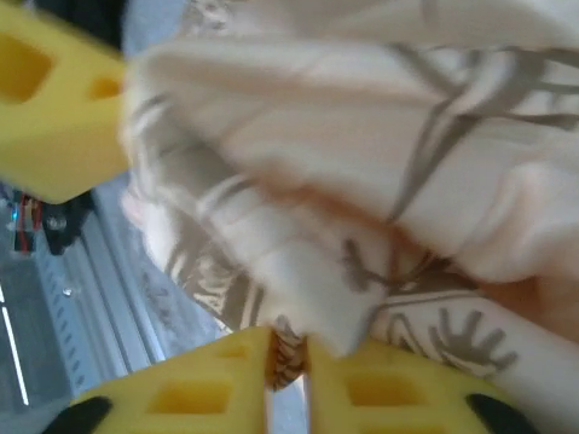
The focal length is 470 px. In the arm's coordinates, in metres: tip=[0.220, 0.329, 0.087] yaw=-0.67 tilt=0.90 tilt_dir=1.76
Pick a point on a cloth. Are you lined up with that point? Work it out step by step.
Cloth: pixel (429, 119)
Going straight down, the gripper lands at: (398, 312)
Gap right in the image ≈ 0.030 m
Gap up in the image ≈ 0.041 m
Image right, in the arm's axes = (cos(yaw), sin(yaw)) = (cos(-0.67), sin(-0.67)) = (0.784, -0.621)
Image up, in the arm's axes = (-sin(yaw), cos(yaw)) = (0.621, 0.784)
Move = gap right × image right + gap up × image up = 0.030 × (0.784, -0.621) + 0.041 × (0.621, 0.784) = (0.049, 0.014) m
New position = tip + move = (0.220, 0.329) + (0.049, 0.014) = (0.269, 0.343) m
Length of the move = √(0.049² + 0.014²) = 0.051 m
Lined up (within 0.02 m)? 0.051 ≥ 0.02, so no
